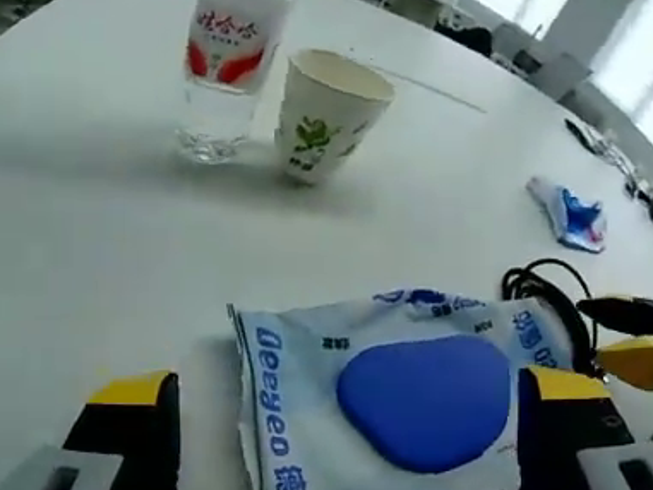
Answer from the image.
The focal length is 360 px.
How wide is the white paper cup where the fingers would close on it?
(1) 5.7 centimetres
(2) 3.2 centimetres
1

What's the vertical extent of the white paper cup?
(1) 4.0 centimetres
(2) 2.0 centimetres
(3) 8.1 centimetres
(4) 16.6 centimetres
3

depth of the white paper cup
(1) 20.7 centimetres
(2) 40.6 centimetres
1

